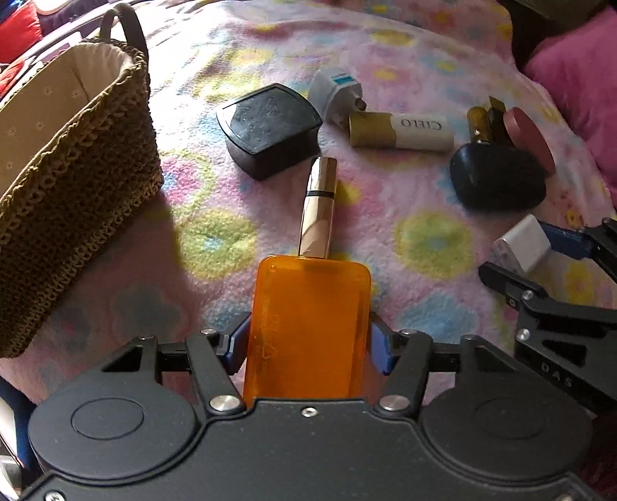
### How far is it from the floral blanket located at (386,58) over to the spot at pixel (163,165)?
25 centimetres

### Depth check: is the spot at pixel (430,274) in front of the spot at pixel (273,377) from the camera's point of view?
Nope

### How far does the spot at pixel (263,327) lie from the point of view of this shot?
12 centimetres

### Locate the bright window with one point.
No bright window in view, so I can't say.

